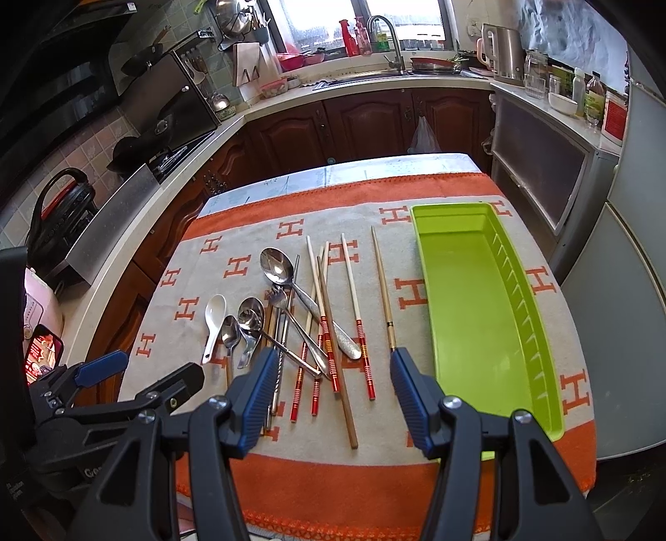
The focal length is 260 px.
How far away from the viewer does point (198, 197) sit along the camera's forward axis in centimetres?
67.0

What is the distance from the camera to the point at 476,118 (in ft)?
2.602

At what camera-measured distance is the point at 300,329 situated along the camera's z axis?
28.8cm

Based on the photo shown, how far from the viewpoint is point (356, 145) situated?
98.8 centimetres

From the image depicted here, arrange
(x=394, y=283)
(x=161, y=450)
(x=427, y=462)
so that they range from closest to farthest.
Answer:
1. (x=161, y=450)
2. (x=427, y=462)
3. (x=394, y=283)

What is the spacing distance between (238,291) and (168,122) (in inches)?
30.02

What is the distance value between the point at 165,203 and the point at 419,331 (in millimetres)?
639

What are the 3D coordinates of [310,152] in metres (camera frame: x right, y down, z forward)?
(-0.106, -0.606, 1.027)

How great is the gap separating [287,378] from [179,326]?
0.710ft

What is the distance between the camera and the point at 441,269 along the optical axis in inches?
11.77

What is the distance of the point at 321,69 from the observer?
3.507ft

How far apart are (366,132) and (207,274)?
2.960 feet

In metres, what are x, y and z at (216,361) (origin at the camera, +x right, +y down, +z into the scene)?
(-0.153, 0.097, 0.296)

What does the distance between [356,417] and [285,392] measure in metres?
0.082

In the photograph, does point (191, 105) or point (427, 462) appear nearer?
point (427, 462)

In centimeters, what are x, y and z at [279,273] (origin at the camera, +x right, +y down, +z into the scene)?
(-7.4, -1.8, 34.0)

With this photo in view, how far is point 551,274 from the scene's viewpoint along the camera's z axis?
0.254 meters

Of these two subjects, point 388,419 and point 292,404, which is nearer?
point 388,419

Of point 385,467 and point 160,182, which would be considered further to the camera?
point 160,182

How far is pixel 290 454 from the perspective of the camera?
21.2 cm

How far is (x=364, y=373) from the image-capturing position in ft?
0.817

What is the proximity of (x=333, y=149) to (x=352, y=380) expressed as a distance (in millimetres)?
1039

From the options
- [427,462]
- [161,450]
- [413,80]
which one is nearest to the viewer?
[161,450]
